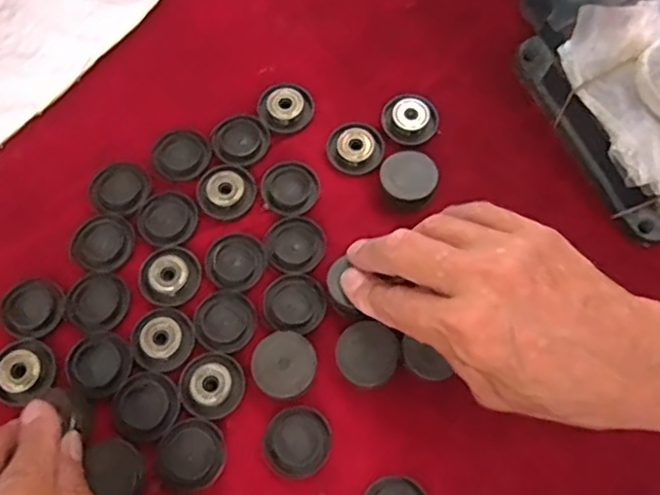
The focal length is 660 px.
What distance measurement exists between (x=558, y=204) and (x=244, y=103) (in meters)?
0.20

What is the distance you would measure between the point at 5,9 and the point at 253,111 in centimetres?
17.0

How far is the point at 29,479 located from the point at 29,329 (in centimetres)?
10.8

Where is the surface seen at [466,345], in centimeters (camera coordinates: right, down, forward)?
(5.7, 4.0, 27.4)

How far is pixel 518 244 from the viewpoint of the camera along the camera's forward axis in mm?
294

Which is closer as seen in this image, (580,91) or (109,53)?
(580,91)

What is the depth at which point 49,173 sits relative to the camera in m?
0.39

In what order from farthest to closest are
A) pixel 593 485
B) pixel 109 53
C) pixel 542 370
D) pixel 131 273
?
pixel 109 53, pixel 131 273, pixel 593 485, pixel 542 370

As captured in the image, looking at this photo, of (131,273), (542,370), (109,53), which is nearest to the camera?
(542,370)

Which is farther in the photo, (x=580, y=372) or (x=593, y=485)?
(x=593, y=485)

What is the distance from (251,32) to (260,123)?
2.74 inches

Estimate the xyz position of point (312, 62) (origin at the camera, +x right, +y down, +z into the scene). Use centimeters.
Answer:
(-1.1, -11.7, 41.3)

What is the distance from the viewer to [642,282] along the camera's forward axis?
357 millimetres

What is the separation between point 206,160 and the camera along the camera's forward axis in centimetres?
38.8

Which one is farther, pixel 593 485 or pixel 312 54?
pixel 312 54

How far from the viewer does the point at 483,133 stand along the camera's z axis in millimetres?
396

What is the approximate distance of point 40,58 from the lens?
39.9 cm

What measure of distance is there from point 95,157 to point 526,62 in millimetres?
269

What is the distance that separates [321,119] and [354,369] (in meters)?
0.15

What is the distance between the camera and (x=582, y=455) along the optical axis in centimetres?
33.0

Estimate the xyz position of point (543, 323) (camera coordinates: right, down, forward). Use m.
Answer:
(0.089, 0.031, 0.275)

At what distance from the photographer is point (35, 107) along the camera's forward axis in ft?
1.29

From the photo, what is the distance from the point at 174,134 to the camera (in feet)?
1.29
